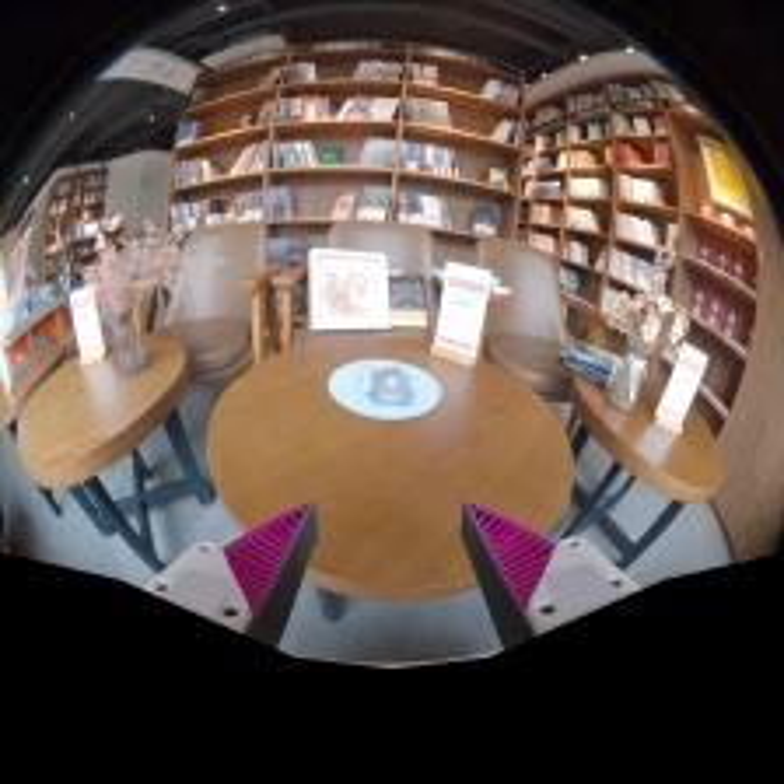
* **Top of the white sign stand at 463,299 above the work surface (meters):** 0.19
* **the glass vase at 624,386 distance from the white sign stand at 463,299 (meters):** 0.43
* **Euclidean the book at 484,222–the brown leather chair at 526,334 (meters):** 1.18
